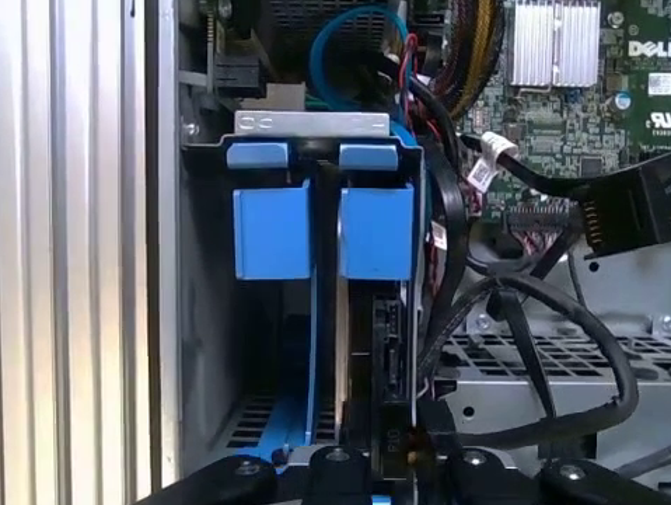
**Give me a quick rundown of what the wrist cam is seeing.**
The inside of a computer case, with two blue plastic carriers in a metal bay and a ribbed metal panel on the left. A green circuit board marked DELL is at the top right, with black cables looping below it. Black gripper parts show along the bottom edge.

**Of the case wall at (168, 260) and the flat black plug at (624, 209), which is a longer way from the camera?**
The case wall

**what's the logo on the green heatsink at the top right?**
The heatsink is silver, not green.

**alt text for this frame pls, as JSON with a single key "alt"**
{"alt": "Wrist camera view into an open computer case with blue drive carriers, black cables and a green circuit board"}

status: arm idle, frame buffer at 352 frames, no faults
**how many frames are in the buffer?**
352 frames

